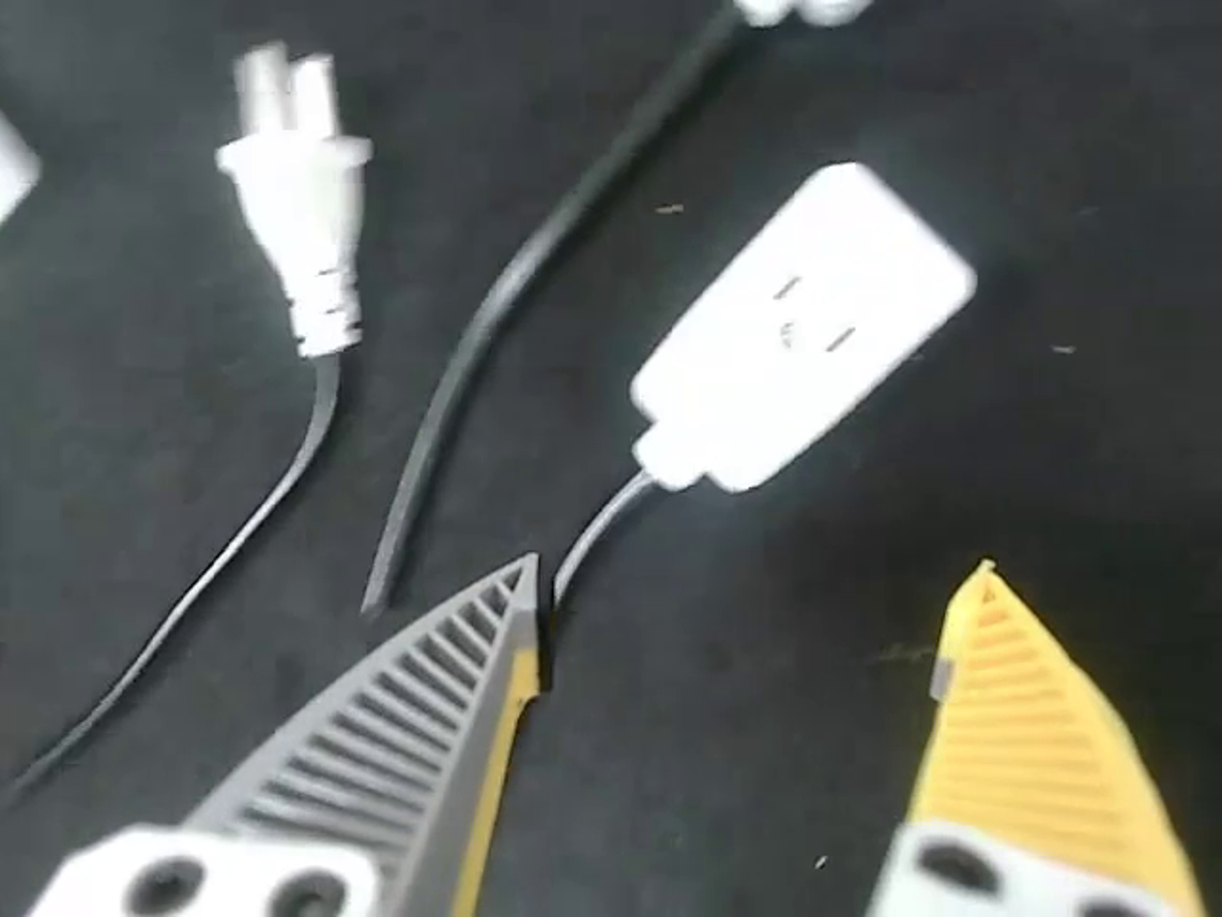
- Width across the outlet socket, please.
1: 14.5 cm 2: 31.2 cm 3: 3.1 cm 4: 6.7 cm
- 3
- What would a ruler say the outlet socket is, lengthwise?
1: 0.7 cm 2: 6.4 cm 3: 3.0 cm 4: 1.4 cm
- 2
- Let me check the distance from the loose two-prong plug near (296, 170) to the outlet socket near (802, 323).
1: 3.1 cm 2: 9.5 cm 3: 5.4 cm
- 2
